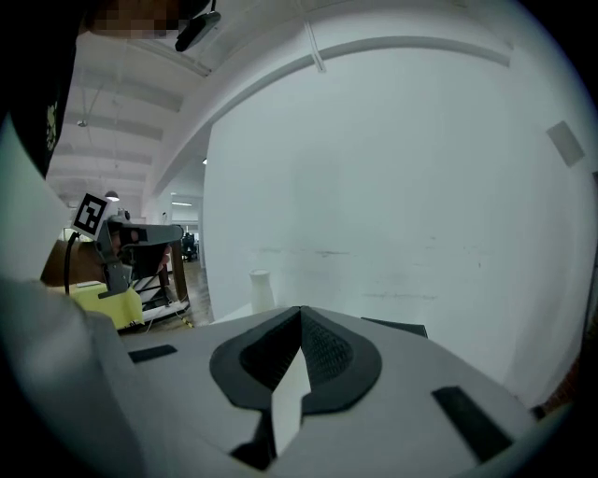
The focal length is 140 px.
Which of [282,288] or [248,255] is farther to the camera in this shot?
[248,255]

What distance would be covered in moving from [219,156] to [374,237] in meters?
1.126

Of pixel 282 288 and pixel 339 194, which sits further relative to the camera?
pixel 282 288

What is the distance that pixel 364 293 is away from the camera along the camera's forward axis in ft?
1.539

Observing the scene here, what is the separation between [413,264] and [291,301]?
51.2 cm

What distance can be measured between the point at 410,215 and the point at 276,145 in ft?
2.198

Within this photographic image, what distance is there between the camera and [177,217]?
3571mm

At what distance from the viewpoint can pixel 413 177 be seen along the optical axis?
15.02 inches

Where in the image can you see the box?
[398,328]

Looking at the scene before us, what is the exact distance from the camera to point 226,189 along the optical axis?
0.822 metres

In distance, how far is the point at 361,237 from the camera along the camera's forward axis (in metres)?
0.477

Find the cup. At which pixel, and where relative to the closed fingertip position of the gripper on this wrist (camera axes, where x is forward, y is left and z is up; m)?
[262, 288], offset (0.343, 0.124, -0.118)

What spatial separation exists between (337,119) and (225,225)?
0.841m

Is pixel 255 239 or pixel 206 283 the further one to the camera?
pixel 206 283

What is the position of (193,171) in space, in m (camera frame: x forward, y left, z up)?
(3.332, 3.151, 1.941)

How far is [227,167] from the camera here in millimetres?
818

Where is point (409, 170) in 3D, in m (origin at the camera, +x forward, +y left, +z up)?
(0.385, -0.370, 0.229)

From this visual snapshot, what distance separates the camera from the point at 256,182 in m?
0.697

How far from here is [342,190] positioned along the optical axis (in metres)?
0.499
